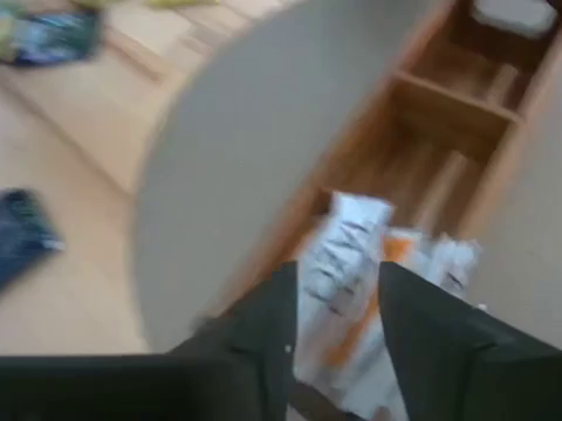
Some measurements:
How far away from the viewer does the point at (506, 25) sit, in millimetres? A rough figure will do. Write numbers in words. Two hundred nineteen millimetres.
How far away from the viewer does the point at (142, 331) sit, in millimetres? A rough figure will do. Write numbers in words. Two hundred fourteen millimetres.
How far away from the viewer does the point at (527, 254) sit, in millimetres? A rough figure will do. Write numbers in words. One hundred ninety-three millimetres.
